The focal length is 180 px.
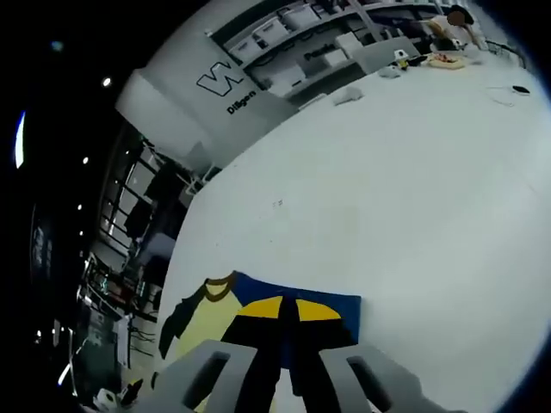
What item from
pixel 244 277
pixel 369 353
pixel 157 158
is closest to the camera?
pixel 369 353

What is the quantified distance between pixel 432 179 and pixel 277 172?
1.420 feet

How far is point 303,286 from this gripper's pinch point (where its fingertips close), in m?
0.167

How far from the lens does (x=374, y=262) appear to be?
0.232 meters

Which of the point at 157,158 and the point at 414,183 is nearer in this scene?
the point at 414,183

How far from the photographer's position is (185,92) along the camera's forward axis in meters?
1.788

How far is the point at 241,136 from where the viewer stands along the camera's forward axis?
238.9cm

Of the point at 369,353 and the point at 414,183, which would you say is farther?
the point at 414,183

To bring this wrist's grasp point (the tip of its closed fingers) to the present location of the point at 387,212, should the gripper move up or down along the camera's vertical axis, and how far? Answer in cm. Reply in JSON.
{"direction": "up", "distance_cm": 6.1}

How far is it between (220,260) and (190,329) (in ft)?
0.752

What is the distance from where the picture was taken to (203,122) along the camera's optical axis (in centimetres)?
214.9

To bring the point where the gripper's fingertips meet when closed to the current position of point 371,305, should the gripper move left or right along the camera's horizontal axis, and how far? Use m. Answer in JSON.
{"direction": "right", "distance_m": 0.101}

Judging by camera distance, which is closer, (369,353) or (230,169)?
(369,353)

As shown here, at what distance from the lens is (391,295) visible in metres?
0.190

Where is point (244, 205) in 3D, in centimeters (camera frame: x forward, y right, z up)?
(56.7, -13.0, 3.2)

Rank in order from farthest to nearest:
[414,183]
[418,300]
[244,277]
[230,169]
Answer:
[230,169], [244,277], [414,183], [418,300]

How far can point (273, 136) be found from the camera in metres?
0.800

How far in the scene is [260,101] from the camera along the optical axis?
2.075 meters

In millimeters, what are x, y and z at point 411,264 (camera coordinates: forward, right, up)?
(194, 167, -66)

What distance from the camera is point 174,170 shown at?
217.2 cm

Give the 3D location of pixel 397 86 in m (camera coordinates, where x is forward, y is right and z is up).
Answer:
(0.440, 0.403, 0.468)

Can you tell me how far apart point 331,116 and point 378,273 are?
0.563m

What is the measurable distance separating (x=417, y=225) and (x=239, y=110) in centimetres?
254.1

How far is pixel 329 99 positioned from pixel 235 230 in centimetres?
69.9

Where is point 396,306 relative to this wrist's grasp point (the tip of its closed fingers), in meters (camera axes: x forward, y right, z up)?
(0.049, 0.128, -0.060)

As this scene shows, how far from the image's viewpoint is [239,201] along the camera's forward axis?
0.603 meters

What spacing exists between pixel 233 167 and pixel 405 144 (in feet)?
2.623
